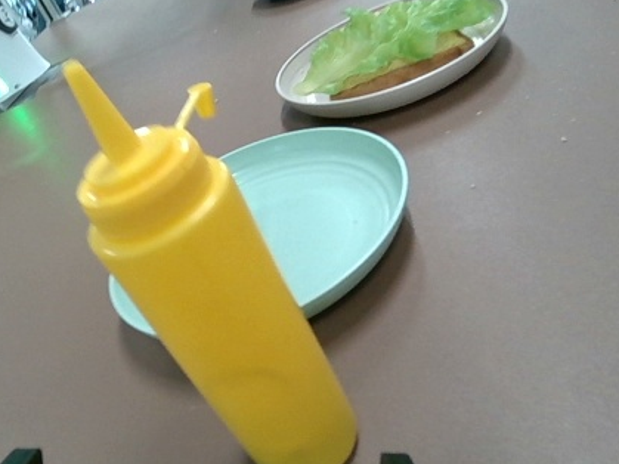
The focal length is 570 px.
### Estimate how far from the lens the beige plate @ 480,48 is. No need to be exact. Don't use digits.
forty-three centimetres

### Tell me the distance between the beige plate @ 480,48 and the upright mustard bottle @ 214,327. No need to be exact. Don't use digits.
thirty-four centimetres

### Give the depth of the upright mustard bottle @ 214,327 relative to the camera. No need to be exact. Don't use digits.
seventeen centimetres

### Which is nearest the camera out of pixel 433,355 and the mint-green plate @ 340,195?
pixel 433,355

